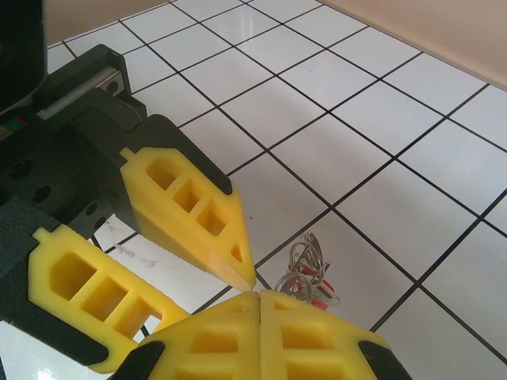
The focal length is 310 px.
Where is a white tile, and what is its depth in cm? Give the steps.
Position in the image: (400, 211)
Edges: (369, 181), (446, 249)
Span in pixels = √((446 − 369)² + (249 − 181)²) = 103 px
True span ≈ 9.4 cm
Distance = focal length × true span ÷ span in pixels = 310 × 9.4 ÷ 103 = 28.3 cm
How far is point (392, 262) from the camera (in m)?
0.275
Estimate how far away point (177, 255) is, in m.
0.137
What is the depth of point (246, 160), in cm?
34.9
